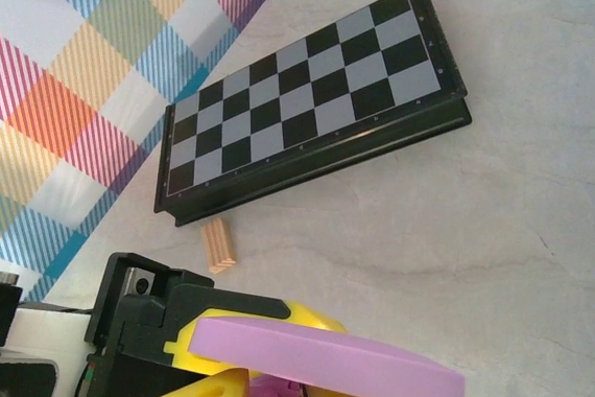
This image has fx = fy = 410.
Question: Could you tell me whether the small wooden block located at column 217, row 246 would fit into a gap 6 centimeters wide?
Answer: Yes

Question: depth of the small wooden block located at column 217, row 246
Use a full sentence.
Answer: From the viewpoint of this photo, the small wooden block located at column 217, row 246 is 46.1 centimeters away.

